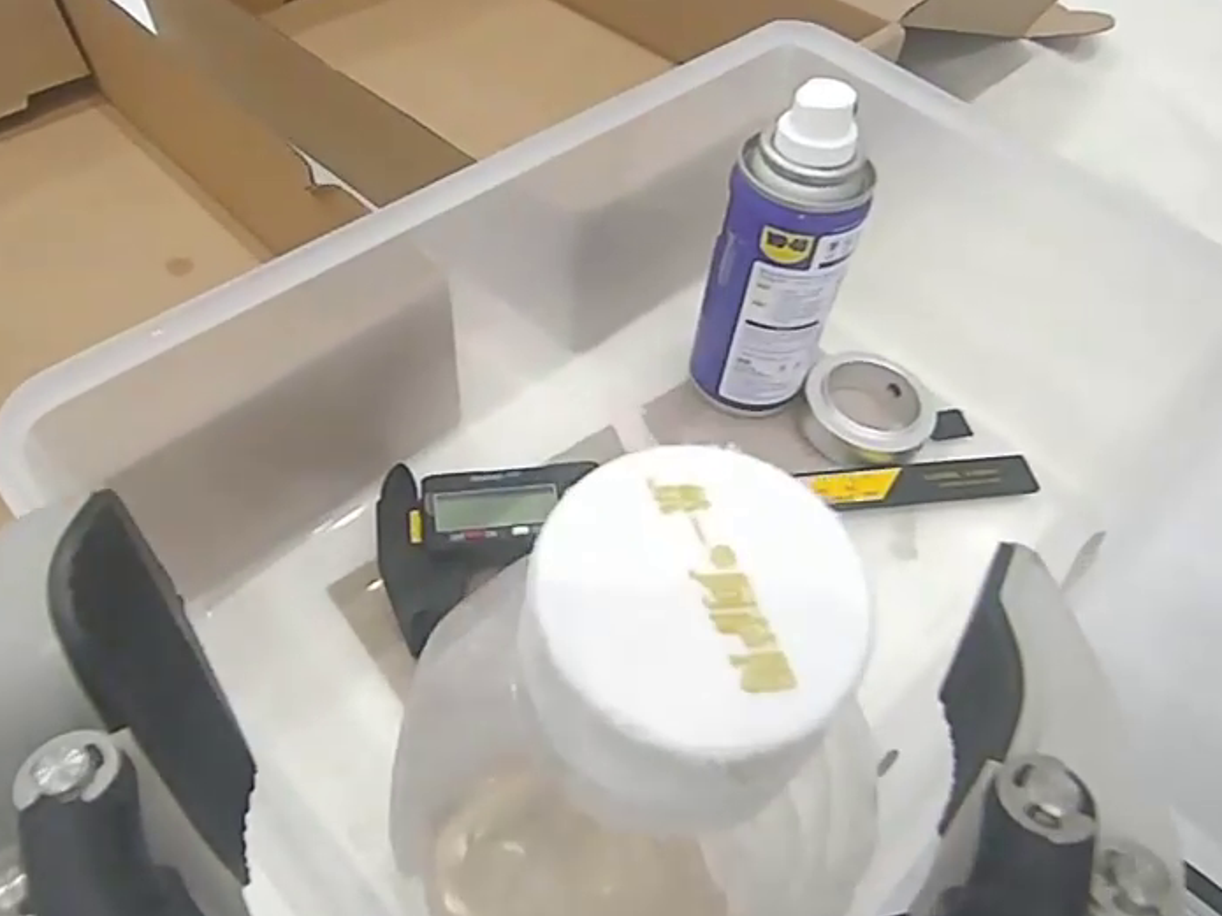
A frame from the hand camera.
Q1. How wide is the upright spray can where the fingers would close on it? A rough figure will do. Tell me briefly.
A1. Approximately 4cm.

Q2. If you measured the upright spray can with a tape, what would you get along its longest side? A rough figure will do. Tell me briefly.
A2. close to 12cm

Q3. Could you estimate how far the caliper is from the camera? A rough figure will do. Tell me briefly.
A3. Somewhere near 27cm.

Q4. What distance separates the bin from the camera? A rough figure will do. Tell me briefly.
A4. Depth: 22cm.

